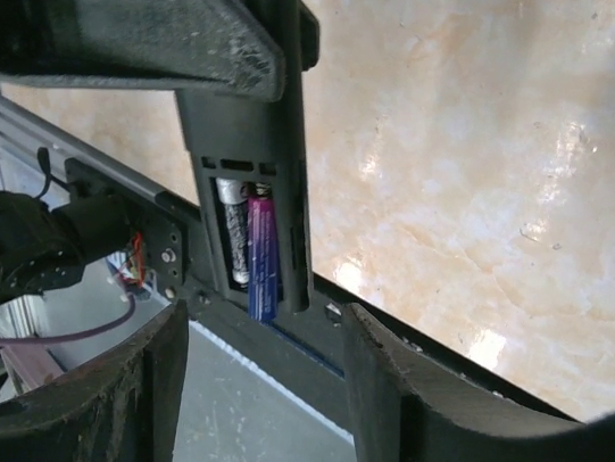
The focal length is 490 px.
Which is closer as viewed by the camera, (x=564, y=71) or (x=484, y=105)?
(x=564, y=71)

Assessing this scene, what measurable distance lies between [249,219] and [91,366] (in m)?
0.08

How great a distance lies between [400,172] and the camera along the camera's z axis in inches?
11.50

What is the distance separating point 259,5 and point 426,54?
16.1cm

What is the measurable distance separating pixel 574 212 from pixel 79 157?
469mm

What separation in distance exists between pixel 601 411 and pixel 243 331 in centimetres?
27.5

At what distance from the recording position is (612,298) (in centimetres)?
24.6

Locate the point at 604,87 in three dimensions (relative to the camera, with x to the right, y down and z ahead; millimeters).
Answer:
(126, -61, 217)

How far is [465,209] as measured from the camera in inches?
10.84

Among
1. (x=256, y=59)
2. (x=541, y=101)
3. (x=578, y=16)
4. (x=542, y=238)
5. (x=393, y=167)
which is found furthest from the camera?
(x=393, y=167)

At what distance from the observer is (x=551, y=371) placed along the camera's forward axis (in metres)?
0.28

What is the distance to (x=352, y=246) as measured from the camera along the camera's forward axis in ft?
1.10

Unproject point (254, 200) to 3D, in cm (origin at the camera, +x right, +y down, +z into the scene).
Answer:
(-1.7, -0.9, 15.3)

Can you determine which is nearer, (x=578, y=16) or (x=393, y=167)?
(x=578, y=16)

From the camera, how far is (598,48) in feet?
0.70

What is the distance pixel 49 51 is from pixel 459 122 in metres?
0.20

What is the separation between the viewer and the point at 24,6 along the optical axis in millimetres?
124

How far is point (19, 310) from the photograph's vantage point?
0.87m

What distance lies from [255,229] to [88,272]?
0.53 m

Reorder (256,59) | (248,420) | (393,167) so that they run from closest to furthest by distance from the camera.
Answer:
(256,59), (393,167), (248,420)

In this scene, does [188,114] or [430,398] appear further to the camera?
[188,114]

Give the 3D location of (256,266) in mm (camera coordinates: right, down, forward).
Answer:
(-17, 12, 165)

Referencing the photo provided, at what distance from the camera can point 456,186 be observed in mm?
274
